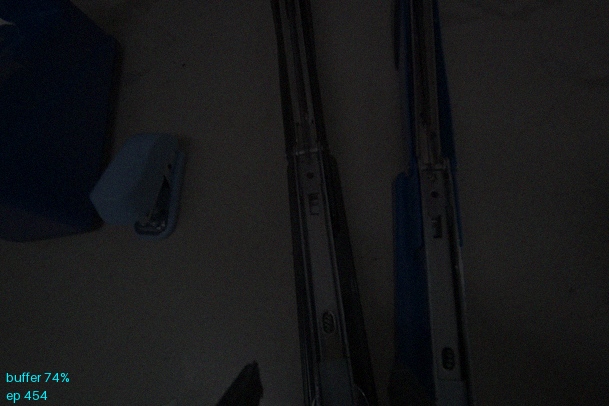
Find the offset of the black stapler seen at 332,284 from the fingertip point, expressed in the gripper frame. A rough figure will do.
Right 5 millimeters, then up 9 millimeters, then forward 41 millimeters
